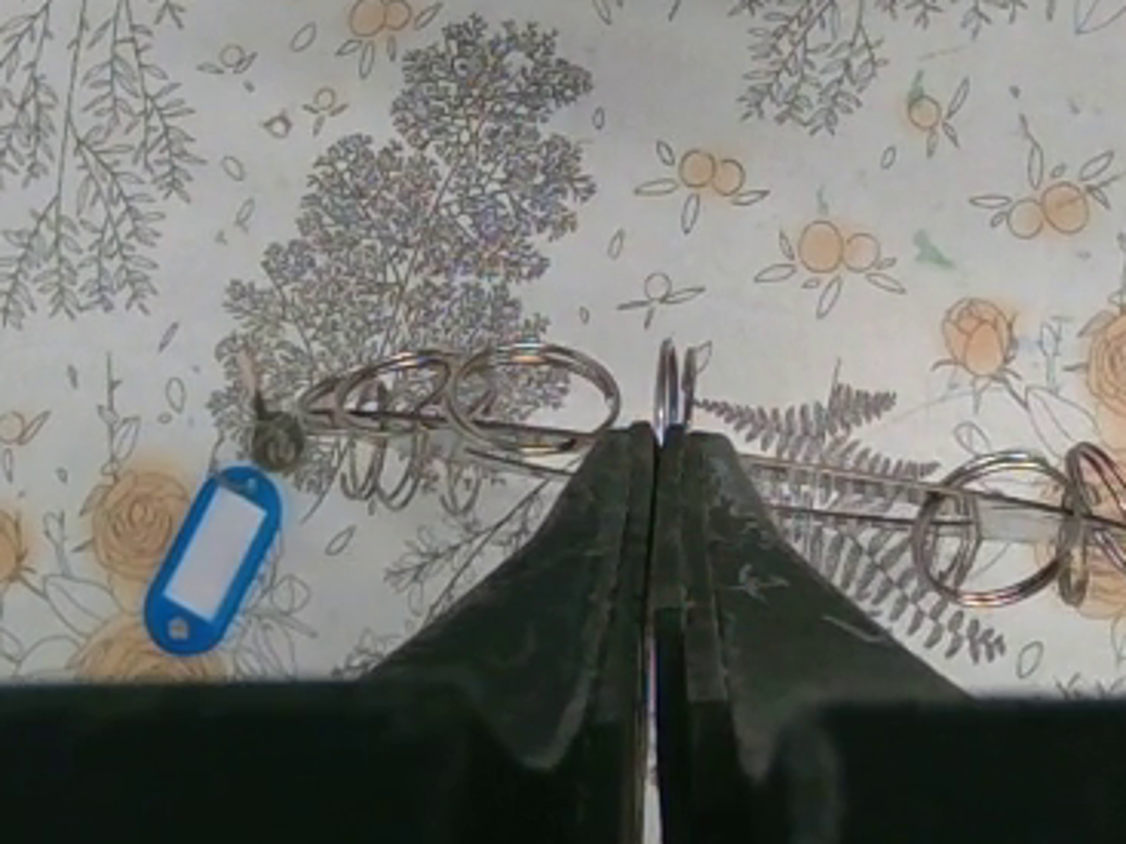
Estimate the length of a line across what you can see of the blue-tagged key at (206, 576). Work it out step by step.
Real size ≈ 4.9 cm
Endpoints: (169, 653), (259, 471)
Size in pixels = √((259 − 169)² + (653 − 471)²) = 203 px
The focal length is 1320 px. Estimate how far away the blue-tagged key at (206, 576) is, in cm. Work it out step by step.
Distance = focal length × real size ÷ size in pixels = 1320 × 4.9 ÷ 203 = 31.9 cm
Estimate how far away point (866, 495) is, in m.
0.32
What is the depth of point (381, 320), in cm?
33.2
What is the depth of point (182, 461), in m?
0.33
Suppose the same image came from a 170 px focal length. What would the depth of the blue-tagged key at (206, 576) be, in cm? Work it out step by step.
Distance = focal length × real size ÷ size in pixels = 170 × 4.9 ÷ 203 = 4.1 cm
